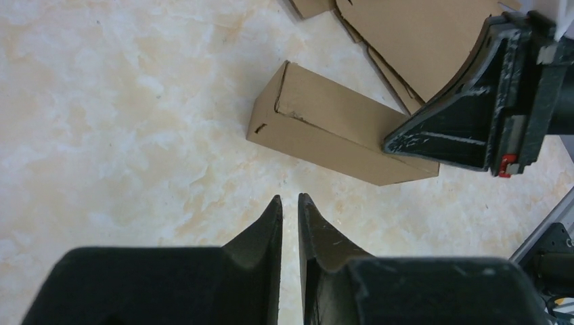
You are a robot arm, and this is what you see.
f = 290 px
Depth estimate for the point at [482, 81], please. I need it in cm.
about 19.5 centimeters
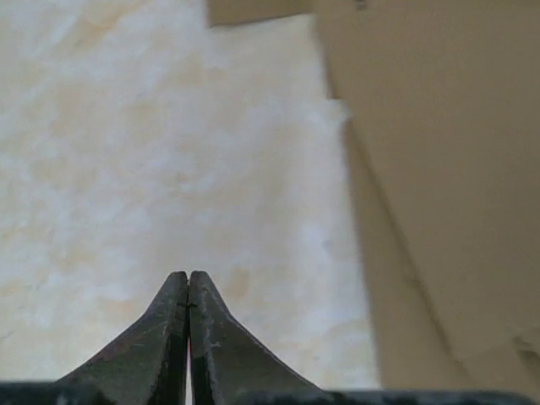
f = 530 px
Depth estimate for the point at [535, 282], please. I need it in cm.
about 27.4 centimeters
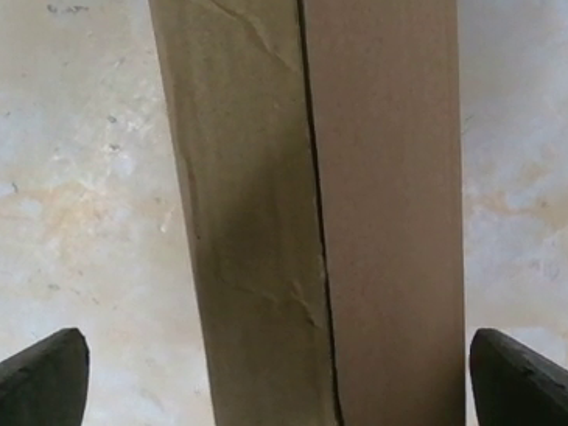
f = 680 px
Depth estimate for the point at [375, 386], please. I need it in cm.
about 11.5 centimeters
